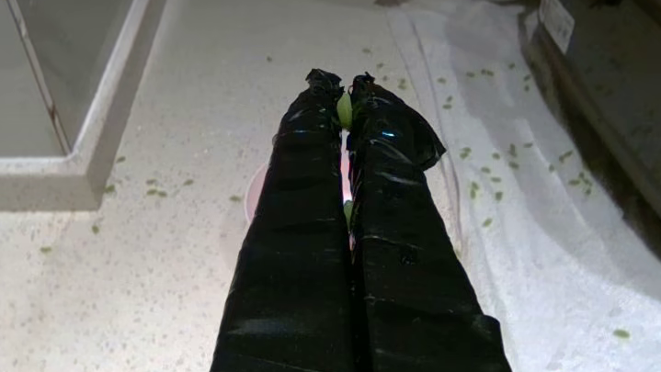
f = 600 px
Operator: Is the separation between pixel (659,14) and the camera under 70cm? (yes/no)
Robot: yes
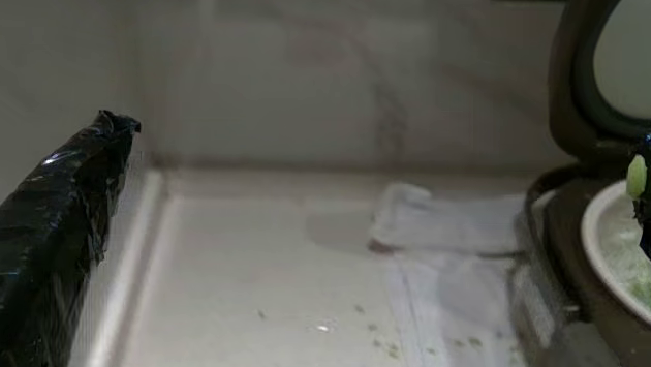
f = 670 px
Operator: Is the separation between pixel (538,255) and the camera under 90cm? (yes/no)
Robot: yes
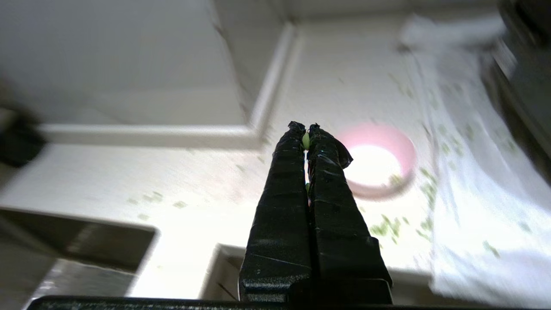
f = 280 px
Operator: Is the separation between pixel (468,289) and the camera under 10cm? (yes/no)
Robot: no
